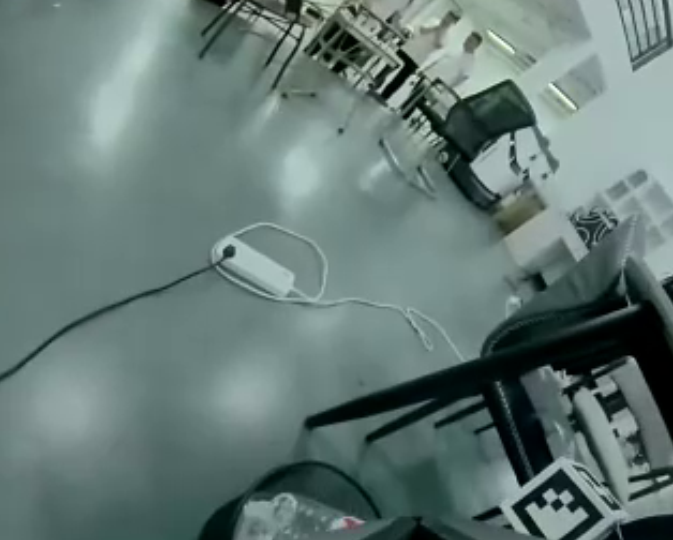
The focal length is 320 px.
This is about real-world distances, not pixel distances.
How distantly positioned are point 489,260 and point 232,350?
96.40 inches

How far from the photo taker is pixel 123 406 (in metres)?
0.53

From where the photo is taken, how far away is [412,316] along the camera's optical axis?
1.29 metres

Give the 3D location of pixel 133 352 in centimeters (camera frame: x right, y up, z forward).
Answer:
(-40.7, -14.1, 60.6)

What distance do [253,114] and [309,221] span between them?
2.278ft

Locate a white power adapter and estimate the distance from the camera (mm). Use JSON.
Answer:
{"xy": [253, 264], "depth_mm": 909}

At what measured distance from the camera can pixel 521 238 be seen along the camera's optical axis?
340.7 cm

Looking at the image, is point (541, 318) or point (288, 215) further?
point (288, 215)

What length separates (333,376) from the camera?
0.85 metres

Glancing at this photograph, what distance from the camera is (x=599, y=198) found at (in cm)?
307.6

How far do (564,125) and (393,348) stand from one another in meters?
4.49

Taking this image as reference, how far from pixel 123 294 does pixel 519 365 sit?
77.6cm

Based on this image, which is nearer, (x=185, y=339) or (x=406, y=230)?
(x=185, y=339)

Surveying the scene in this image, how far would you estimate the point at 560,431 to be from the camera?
48.2cm

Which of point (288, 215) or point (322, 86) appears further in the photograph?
point (322, 86)

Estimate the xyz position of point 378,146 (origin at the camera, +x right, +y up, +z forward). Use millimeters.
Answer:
(284, 925, 2448)

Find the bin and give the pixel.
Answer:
(281, 506)

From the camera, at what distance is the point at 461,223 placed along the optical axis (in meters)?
2.67

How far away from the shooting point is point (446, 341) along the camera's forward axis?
52.38 inches
